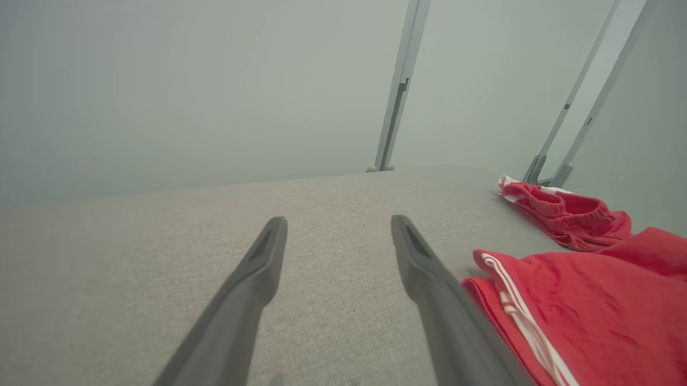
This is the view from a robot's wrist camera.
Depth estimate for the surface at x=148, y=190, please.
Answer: Approximately 21.7 in.
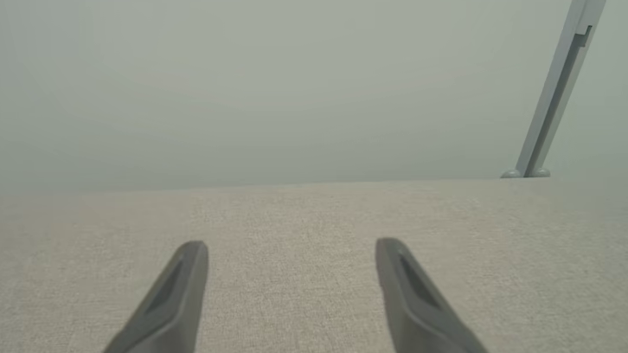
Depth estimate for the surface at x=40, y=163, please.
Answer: Approximately 24.1 in.
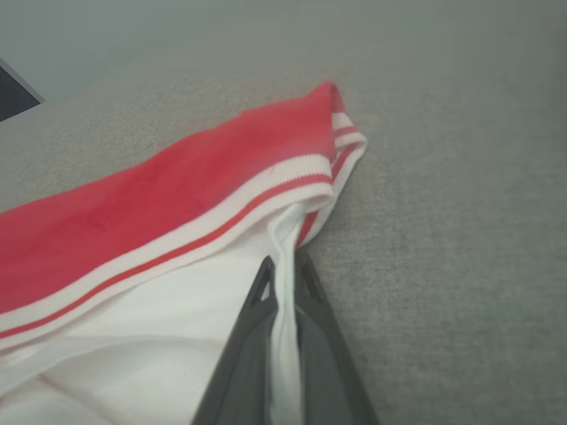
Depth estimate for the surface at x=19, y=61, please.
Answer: Approximately 22.5 in.
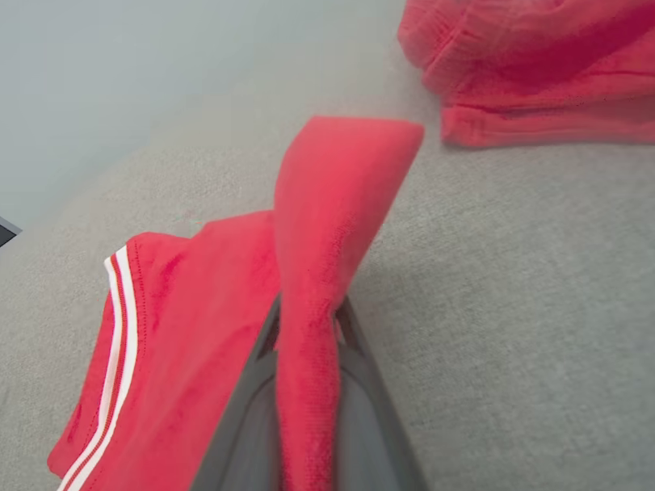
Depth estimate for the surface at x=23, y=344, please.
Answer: Approximately 11.4 in.
